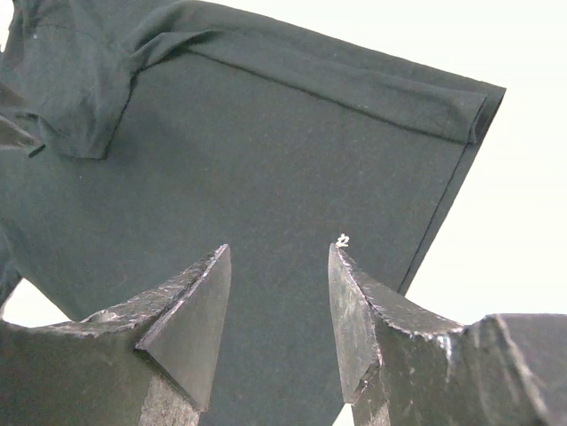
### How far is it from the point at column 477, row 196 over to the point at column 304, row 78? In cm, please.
Roughly 20.7 cm.

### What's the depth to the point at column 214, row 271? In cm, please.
Roughly 11.9 cm.

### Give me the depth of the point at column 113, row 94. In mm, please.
Roughly 446 mm.

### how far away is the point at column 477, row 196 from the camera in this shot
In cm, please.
Roughly 30.3 cm.

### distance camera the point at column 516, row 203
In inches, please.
Roughly 11.5 in.

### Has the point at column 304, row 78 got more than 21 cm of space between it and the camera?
Yes.

